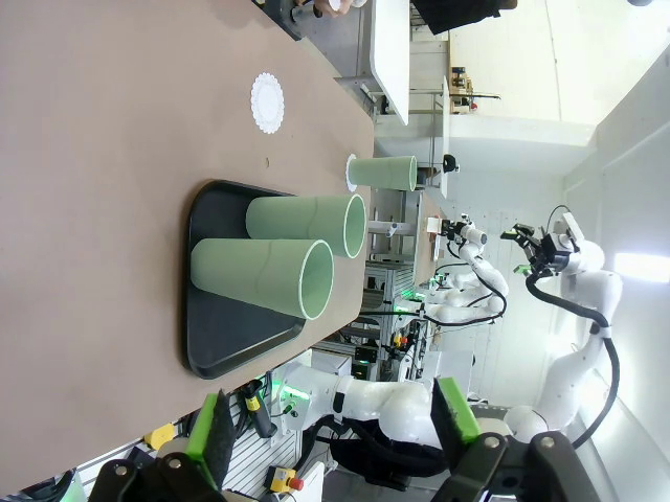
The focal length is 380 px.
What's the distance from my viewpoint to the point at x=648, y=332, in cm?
206.7
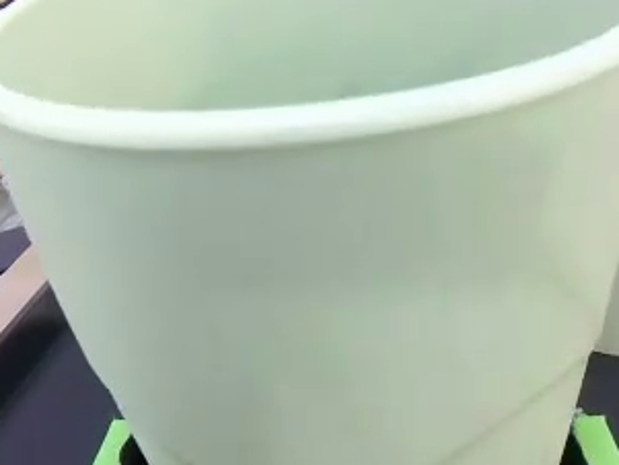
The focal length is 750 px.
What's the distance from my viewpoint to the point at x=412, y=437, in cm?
7.3
